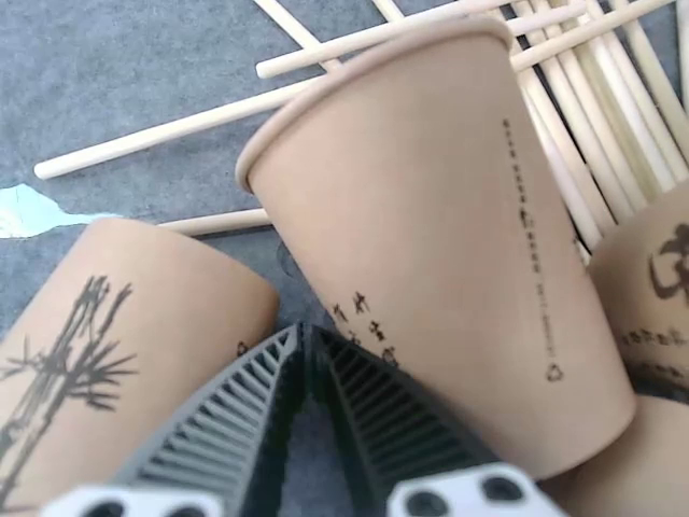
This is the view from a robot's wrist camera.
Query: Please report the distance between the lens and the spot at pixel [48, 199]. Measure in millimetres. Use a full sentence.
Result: The photo places the spot at pixel [48, 199] at a depth of 164 mm.
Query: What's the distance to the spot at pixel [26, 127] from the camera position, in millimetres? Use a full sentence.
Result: The distance between the lens and the spot at pixel [26, 127] is 171 mm.
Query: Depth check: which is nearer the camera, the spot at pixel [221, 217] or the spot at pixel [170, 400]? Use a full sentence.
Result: For the spot at pixel [221, 217] versus the spot at pixel [170, 400], closer to the camera is the spot at pixel [170, 400].
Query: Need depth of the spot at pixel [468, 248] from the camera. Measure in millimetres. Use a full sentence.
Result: In this image, the depth of the spot at pixel [468, 248] is roughly 96 mm.
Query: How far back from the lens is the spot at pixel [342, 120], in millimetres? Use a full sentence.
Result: From the viewpoint of this photo, the spot at pixel [342, 120] is 98 mm away.
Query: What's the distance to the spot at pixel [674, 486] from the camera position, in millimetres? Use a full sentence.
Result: The spot at pixel [674, 486] has a depth from the camera of 96 mm.
